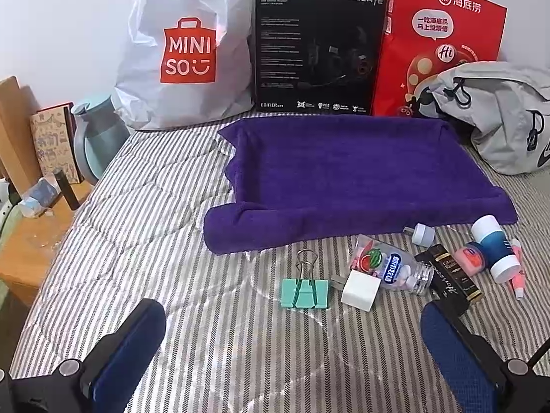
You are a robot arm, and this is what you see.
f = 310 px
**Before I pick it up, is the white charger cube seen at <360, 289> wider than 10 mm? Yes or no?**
Yes.

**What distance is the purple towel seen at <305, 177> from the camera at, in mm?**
391 mm.

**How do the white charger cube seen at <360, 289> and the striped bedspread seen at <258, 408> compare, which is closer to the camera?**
The striped bedspread.

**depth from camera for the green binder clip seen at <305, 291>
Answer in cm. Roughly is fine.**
26 cm.

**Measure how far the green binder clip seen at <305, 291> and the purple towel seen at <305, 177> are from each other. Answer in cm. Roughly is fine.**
17 cm.

